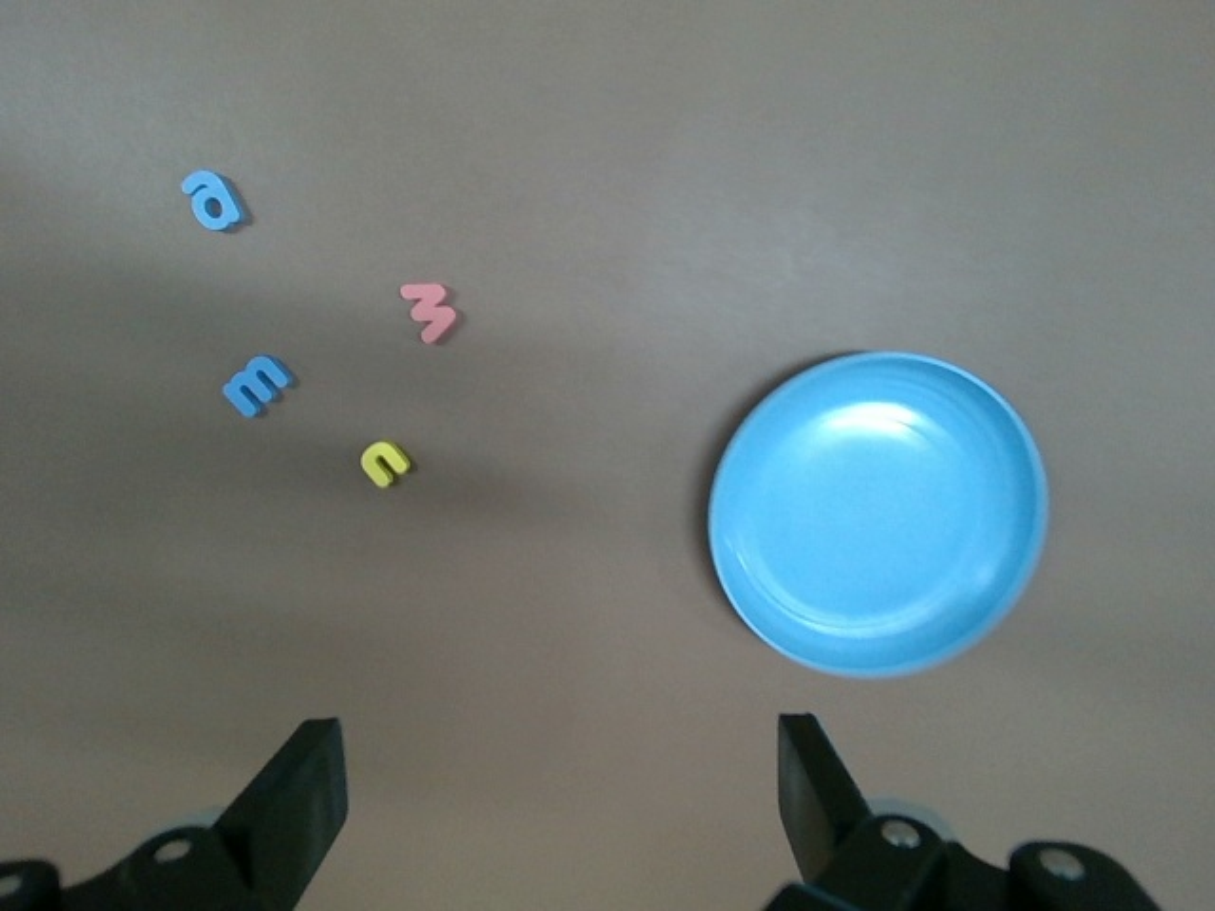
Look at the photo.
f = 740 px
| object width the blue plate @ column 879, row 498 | 19.8 cm |
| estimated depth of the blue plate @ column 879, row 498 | 44.8 cm |
